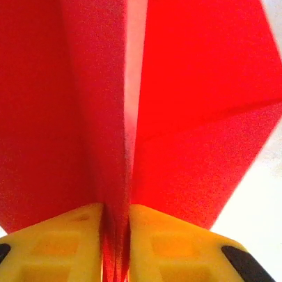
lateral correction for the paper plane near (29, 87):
left
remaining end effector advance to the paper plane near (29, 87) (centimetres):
2
